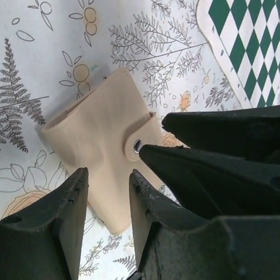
Query: Say the depth of the spot at (103,26).
Result: 166 millimeters.
Query: Could you work out the distance between the spot at (54,187) and the card holder near (101,140)?
Result: 44 millimeters.
Query: camera-to-spot at (141,37) minus camera-to-spot at (54,187)?
Result: 38 millimeters.
Query: What's the depth to the card holder near (101,140)?
Result: 160 millimeters.
Query: Let me know the depth of the spot at (17,69).
Result: 127 millimeters.
